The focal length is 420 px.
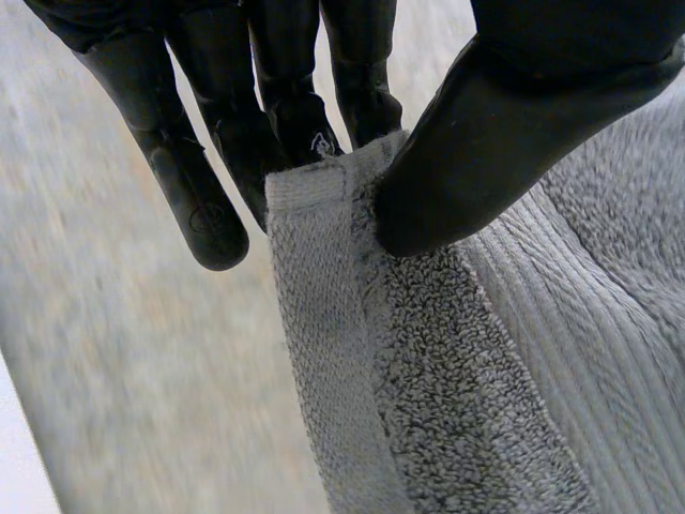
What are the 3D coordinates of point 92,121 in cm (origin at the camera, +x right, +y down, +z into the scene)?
(-33.3, -18.4, 55.2)

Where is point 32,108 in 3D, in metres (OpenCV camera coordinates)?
(-0.402, -0.196, 0.538)

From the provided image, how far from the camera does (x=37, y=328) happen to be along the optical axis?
50.9 centimetres

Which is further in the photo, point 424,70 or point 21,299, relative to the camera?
point 424,70

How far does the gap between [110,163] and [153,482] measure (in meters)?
0.412

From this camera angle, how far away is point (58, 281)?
52.1 cm

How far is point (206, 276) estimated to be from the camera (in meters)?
0.563

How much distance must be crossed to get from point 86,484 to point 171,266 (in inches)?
11.01

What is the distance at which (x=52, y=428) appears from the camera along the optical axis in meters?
0.499

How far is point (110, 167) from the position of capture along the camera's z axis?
21.69 inches

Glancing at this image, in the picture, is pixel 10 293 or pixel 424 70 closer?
pixel 10 293

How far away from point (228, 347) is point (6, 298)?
10.65 inches

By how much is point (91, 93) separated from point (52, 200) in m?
0.153

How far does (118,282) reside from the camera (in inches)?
21.11

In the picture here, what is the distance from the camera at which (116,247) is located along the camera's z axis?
541 millimetres

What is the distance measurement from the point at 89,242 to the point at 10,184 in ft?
0.385

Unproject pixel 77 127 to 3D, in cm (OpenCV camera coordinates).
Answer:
(-34.9, -17.4, 54.7)

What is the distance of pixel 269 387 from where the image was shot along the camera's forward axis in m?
0.564

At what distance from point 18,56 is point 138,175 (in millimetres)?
211

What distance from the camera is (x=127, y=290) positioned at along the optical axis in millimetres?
538
